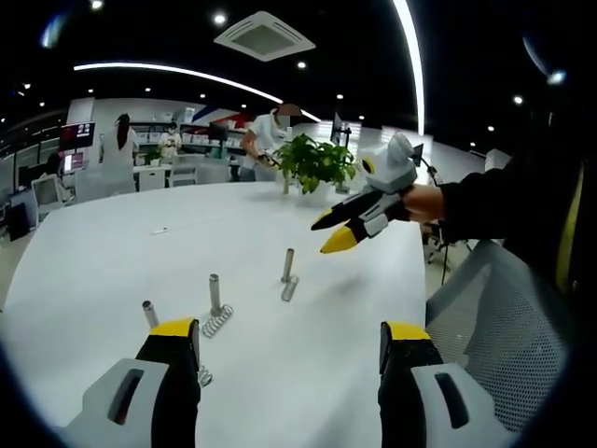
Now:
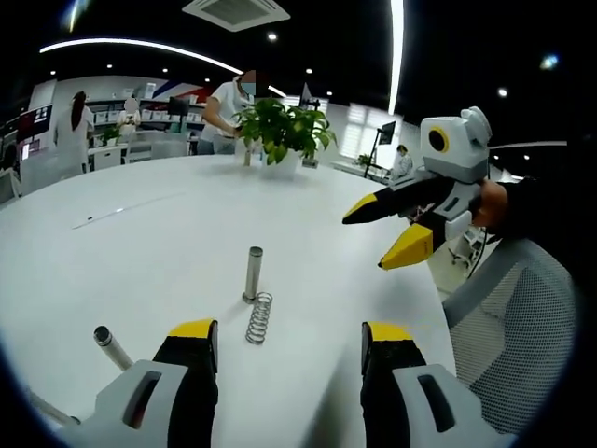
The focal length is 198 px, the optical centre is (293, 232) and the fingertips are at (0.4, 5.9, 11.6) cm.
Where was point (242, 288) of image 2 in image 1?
[281, 274]
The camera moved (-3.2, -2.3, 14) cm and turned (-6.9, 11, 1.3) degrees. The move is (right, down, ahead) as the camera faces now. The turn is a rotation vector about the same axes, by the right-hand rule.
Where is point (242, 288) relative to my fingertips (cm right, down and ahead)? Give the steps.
Match in image 1: (281, 274)
Lens distortion: small
With the camera's turn undone = (281, 274) rotated by (6.9, -11, -1.3) degrees = (243, 251)
Shift in y = 251 - 288 = -37 px
Pixels from centre = 251 - 232 = 19 px
Depth = (focal length * move down - pixels from centre * move ahead) / shift = (198 * (-2.3) - 19 * 14) / (-37) = (-455.4 - 266) / (-37) = -721.4 / (-37) = 19.5 cm
Right of the camera ≈ -5.3 cm
Down from the camera ≈ 5.9 cm
Offset = (right, down, depth) - fingertips = (-5.3, 5.9, 19.5) - (0.4, 5.9, 11.6) = (-5.7, 0.0, 7.9) cm
Between the fingers? no
